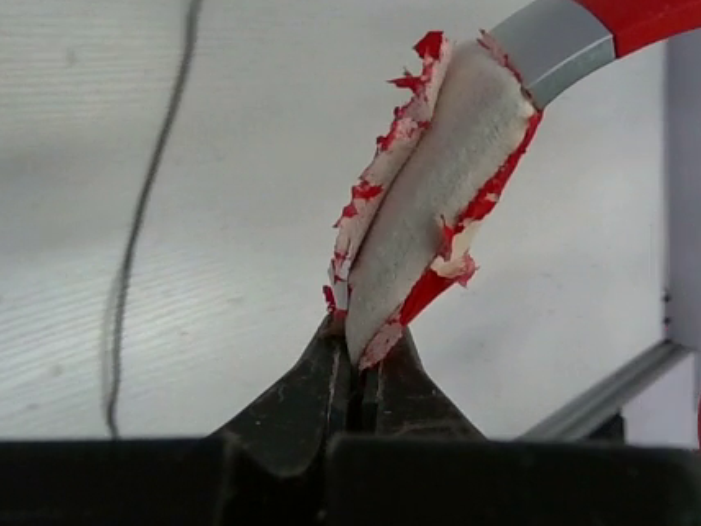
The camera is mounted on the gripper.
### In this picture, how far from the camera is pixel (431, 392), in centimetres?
Around 9.6 cm.

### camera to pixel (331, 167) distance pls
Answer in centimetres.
Estimated at 42.2 cm.

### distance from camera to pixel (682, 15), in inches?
It's 3.6 in away.

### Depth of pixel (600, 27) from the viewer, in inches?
I'd say 3.7 in.

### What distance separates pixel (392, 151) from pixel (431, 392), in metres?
Estimated: 0.039 m.

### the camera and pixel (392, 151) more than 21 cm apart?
no

